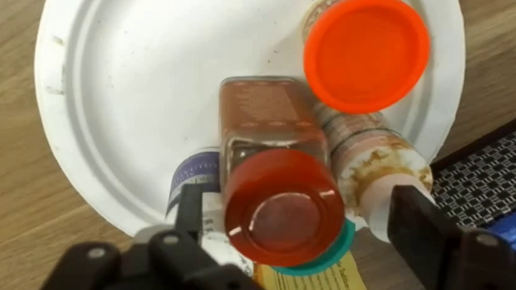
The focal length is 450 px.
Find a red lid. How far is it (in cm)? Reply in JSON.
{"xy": [285, 206], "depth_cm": 15.5}
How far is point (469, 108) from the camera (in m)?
0.26
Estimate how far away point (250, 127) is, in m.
0.18
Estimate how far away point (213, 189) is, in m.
0.20
